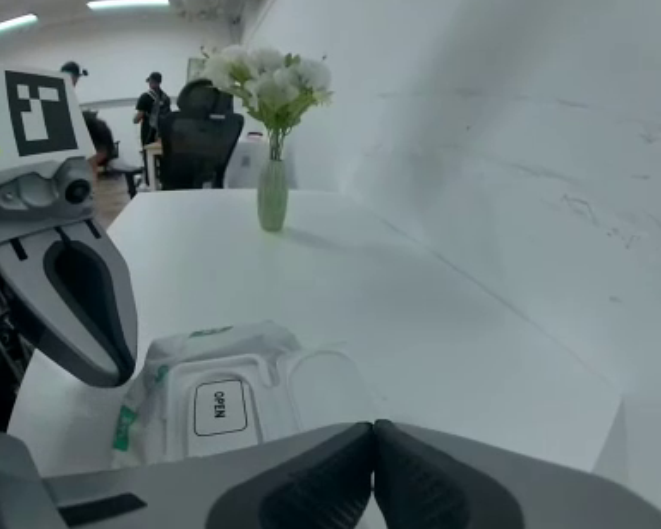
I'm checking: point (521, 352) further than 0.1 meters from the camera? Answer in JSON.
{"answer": true}
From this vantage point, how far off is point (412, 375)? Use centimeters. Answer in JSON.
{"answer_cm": 24}
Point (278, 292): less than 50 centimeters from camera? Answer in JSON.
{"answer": true}
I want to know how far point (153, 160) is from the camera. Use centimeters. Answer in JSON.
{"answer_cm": 267}
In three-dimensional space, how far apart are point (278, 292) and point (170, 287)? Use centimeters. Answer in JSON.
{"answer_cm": 14}
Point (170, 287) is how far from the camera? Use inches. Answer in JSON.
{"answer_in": 13}
